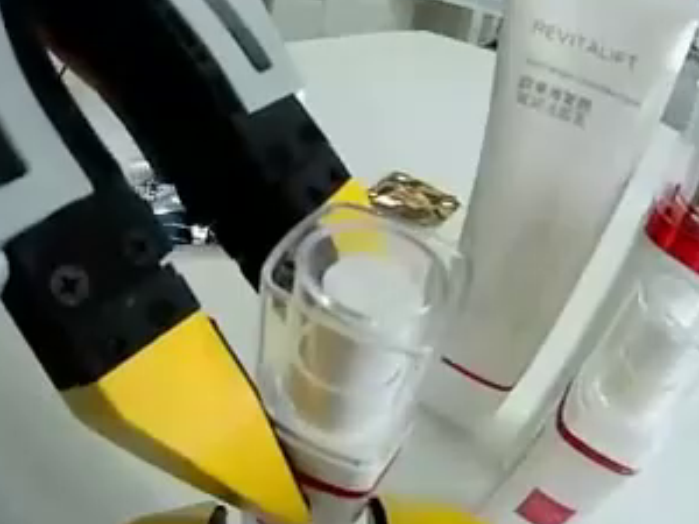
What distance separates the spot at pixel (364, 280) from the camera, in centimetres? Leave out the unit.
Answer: 7.4
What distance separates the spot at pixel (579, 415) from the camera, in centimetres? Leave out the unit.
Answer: 10.7
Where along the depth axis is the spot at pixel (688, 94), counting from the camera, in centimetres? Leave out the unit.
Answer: 89.8
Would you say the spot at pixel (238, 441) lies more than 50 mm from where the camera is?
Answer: Yes
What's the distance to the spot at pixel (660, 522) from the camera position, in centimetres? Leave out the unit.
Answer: 16.9
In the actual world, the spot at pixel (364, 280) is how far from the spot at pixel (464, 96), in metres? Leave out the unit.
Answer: 0.620
